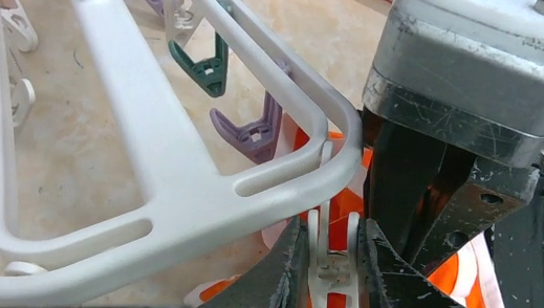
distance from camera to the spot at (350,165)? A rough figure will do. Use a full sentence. From the look of it, the spot at (350,165) is 6 inches from the camera.
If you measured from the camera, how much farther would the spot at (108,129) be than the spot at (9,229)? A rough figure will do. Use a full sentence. Measured from the camera, the spot at (108,129) sits behind the spot at (9,229) by 8 inches.
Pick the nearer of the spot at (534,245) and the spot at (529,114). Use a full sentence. When the spot at (534,245) and the spot at (529,114) are compared by distance to the camera, the closer is the spot at (529,114).
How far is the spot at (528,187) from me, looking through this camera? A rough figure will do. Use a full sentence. The camera is separated from the spot at (528,187) by 5 inches.
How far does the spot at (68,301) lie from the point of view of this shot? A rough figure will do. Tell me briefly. The depth of the spot at (68,301) is 5 inches.
